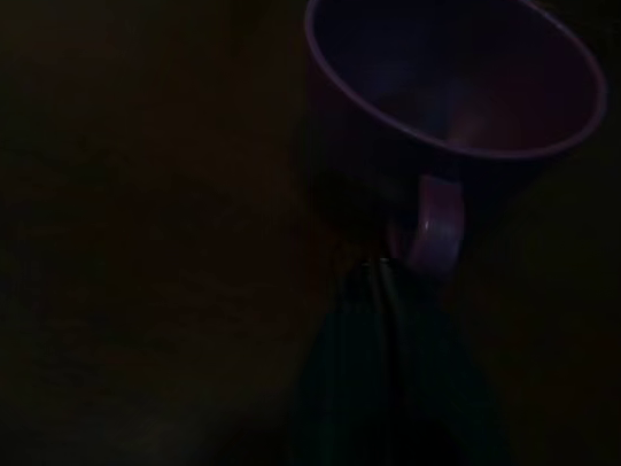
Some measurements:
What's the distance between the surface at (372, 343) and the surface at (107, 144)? Approximately 160mm.
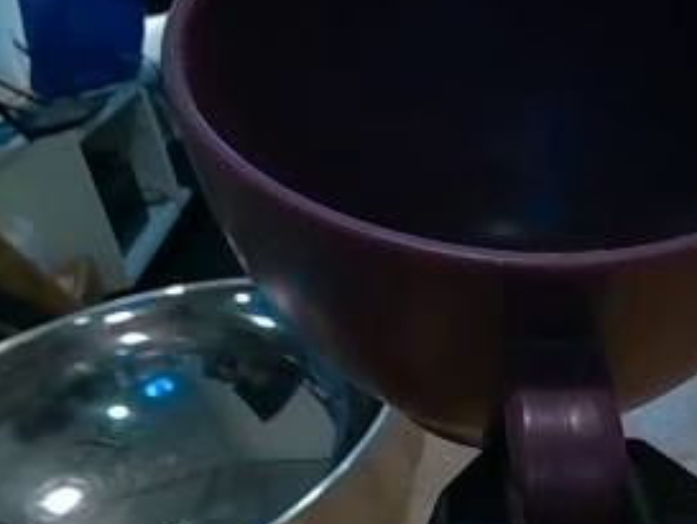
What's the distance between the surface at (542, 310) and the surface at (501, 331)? Approximately 5mm.
